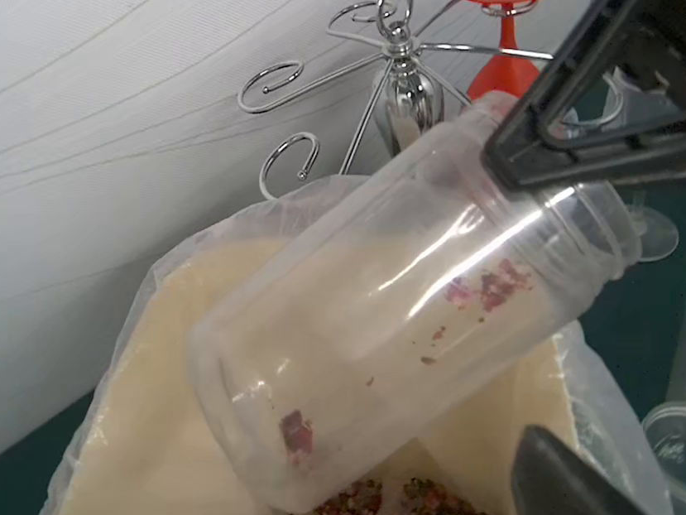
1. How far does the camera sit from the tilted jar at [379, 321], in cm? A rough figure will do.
17 centimeters.
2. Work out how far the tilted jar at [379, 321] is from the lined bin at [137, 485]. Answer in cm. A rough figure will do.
That's roughly 18 centimeters.
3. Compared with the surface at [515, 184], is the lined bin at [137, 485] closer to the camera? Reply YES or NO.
NO
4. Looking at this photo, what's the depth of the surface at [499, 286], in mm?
It's 168 millimeters away.
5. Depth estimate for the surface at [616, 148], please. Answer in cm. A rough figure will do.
That's 15 centimeters.
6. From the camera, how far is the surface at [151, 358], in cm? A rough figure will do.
The depth is 30 centimeters.
